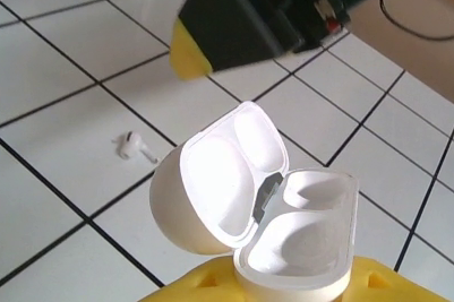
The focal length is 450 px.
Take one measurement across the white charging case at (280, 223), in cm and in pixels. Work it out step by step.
Actual size ≈ 3.6 cm
Opposite edges: (179, 146), (349, 275)
Size in the image = sqrt((349 - 179)^2 + (275 - 146)^2) = 213 px
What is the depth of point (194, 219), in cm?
7.4
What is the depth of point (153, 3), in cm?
52.0
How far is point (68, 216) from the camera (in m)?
0.296
